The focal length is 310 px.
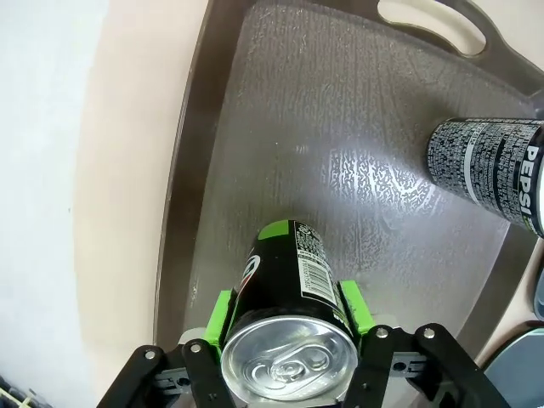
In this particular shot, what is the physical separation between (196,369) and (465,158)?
15.6 centimetres

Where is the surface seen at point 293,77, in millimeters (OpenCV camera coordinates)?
(10, -90, 181)

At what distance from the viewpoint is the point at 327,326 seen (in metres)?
0.100

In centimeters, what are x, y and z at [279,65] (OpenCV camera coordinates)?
(0.1, -9.8, 17.9)

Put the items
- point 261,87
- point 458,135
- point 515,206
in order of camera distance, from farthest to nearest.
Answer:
point 261,87 > point 458,135 > point 515,206

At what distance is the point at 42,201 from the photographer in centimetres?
21.4

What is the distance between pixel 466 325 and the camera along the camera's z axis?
24.0 centimetres

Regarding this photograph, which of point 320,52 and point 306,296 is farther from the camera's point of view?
point 320,52

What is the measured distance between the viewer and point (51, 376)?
0.294m

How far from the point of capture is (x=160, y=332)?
22.3cm

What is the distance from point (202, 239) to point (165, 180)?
50 millimetres

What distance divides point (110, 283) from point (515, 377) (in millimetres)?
482

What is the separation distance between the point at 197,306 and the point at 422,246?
7.23 inches

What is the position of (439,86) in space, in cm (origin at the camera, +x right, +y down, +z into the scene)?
(11.2, -9.2, 17.8)

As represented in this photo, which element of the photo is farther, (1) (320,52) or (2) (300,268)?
(1) (320,52)

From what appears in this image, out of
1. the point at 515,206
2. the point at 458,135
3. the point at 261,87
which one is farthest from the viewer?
the point at 261,87

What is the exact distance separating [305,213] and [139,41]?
17.0 cm

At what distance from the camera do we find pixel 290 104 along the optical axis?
0.613 ft

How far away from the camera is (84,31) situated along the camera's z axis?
169mm

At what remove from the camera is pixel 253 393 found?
0.355 ft

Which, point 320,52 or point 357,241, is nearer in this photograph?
point 320,52

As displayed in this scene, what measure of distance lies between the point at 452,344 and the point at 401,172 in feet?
0.450

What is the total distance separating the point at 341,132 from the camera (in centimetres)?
19.2
